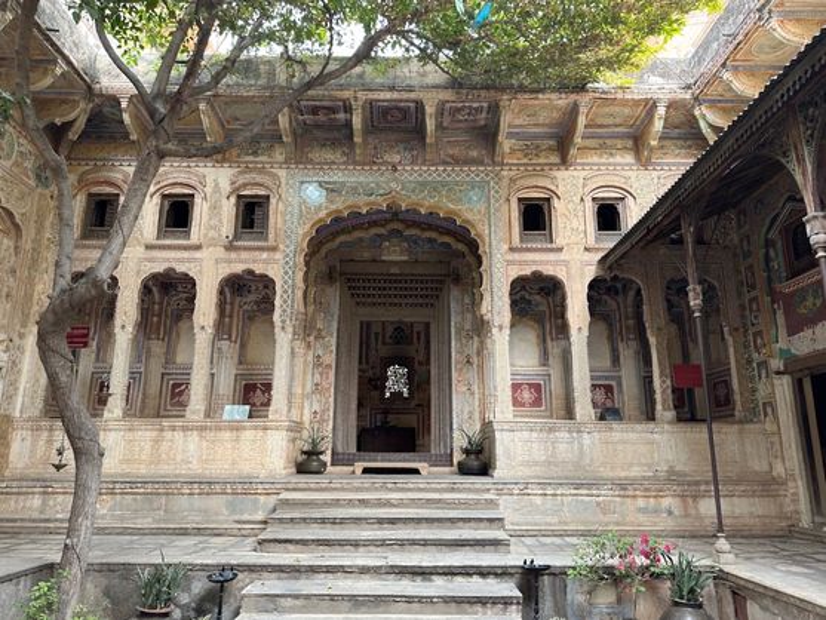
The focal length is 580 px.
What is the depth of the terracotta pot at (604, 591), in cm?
559.4
